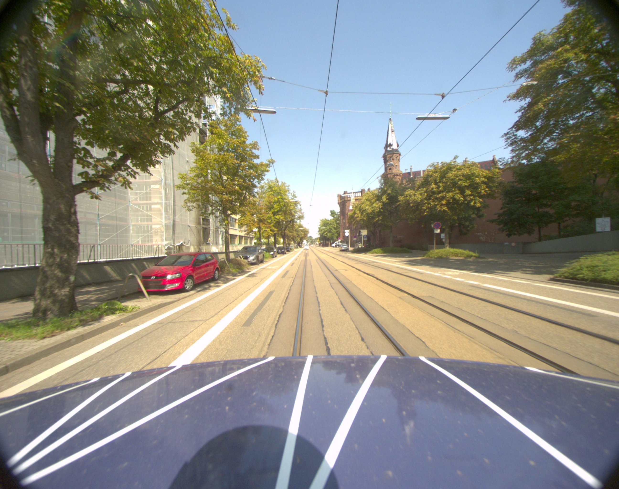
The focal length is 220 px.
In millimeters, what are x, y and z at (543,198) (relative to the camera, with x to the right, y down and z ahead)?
(27573, -5695, 25792)

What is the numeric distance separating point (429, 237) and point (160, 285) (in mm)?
41271

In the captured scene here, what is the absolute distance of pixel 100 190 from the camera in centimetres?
529

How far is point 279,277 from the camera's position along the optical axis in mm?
11211

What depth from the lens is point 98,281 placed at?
933cm

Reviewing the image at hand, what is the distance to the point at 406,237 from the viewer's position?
40.6m

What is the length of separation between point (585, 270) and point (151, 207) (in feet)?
108

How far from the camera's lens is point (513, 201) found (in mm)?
25642

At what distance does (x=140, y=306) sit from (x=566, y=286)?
13552 millimetres

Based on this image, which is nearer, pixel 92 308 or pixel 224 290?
pixel 92 308

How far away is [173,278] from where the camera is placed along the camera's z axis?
24.8 feet

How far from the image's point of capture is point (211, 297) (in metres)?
7.58

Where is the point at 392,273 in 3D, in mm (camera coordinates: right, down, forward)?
(4319, 1384, 11438)

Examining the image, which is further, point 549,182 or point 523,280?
point 549,182

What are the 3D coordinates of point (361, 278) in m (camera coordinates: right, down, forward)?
(2.36, 1.46, 10.00)

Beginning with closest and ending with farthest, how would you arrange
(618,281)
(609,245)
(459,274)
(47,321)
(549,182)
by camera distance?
(47,321) < (618,281) < (459,274) < (609,245) < (549,182)

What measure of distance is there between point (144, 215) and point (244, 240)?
40972mm

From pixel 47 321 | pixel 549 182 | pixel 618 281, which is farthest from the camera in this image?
pixel 549 182

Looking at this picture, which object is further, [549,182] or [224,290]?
[549,182]

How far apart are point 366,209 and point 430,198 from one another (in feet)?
43.0

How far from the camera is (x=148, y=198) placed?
22.0 meters

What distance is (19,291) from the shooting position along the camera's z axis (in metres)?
6.84

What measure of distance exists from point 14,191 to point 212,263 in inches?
585
